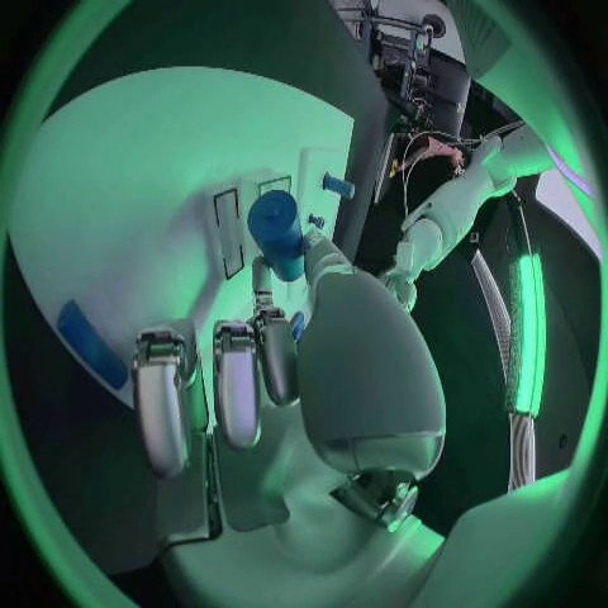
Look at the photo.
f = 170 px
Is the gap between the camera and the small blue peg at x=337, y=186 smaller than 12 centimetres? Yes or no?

no

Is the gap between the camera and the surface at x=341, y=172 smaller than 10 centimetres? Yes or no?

no

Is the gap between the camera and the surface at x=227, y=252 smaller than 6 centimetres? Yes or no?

no

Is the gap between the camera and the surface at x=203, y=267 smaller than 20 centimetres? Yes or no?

yes

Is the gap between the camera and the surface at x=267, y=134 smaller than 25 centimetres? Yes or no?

yes

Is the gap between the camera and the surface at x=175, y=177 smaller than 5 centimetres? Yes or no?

no

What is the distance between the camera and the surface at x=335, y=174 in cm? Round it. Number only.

24

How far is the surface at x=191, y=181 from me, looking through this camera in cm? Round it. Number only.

8

